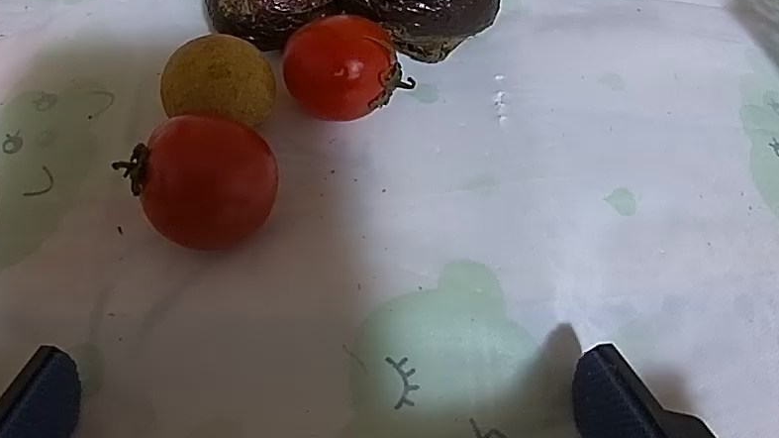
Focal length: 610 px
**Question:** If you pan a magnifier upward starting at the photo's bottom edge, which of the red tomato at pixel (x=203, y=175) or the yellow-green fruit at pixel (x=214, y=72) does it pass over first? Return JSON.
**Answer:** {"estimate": "the red tomato"}

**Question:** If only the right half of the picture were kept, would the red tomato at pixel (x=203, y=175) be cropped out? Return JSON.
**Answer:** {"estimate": "yes"}

